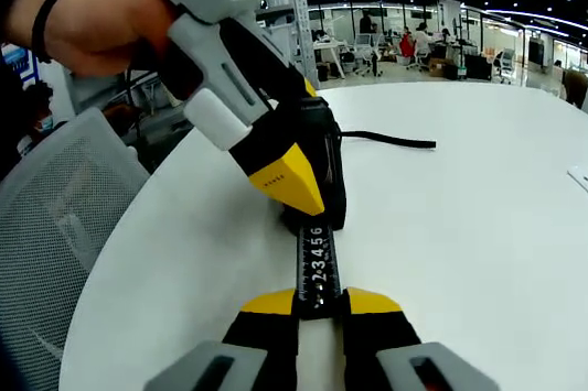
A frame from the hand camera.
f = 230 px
the black numbered blade at (318,290) span across:
23 mm
the black numbered blade at (318,290) depth value:
114 mm
